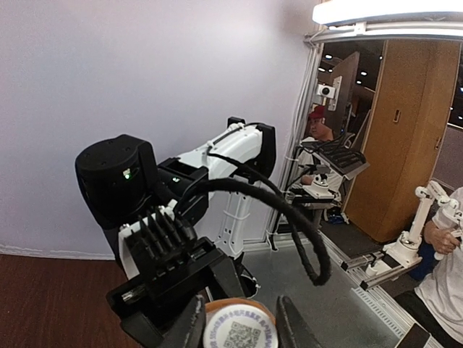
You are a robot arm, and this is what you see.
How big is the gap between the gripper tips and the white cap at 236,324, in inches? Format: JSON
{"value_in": 0.6}

